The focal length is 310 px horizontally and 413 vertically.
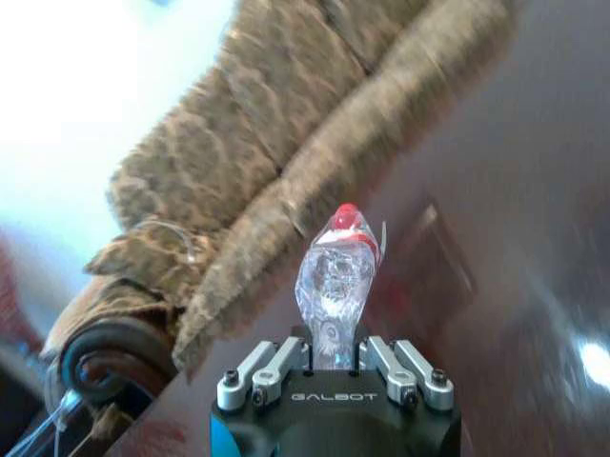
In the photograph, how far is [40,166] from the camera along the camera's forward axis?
65.09 inches

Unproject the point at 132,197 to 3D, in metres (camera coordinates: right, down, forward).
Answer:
(-0.820, -0.131, 1.456)

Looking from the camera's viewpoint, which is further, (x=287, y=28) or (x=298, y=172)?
(x=287, y=28)

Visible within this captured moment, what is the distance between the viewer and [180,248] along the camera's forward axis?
1.217 m

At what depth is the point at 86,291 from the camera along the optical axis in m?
1.511

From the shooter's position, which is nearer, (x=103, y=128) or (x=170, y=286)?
(x=170, y=286)

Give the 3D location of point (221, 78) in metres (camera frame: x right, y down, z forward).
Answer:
(-0.397, -0.545, 1.438)

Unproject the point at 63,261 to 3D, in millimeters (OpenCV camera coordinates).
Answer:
(-1400, 115, 1770)

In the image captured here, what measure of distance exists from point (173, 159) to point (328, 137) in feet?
2.540

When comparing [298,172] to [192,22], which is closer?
[298,172]

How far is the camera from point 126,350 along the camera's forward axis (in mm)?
1009

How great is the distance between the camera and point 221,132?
143.7 cm

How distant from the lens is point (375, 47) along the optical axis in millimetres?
1370

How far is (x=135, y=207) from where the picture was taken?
1458mm

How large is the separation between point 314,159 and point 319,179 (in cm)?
16.1

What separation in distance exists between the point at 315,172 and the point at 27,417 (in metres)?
2.121

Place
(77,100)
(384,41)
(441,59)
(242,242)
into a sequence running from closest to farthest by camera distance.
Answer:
(441,59) → (242,242) → (384,41) → (77,100)

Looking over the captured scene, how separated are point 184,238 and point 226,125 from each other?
444 millimetres

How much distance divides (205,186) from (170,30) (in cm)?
67.5

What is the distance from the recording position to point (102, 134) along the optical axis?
5.419 feet

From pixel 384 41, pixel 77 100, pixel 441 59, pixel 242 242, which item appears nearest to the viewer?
pixel 441 59

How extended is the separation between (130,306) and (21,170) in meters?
1.192

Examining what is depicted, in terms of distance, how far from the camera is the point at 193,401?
1.692 feet
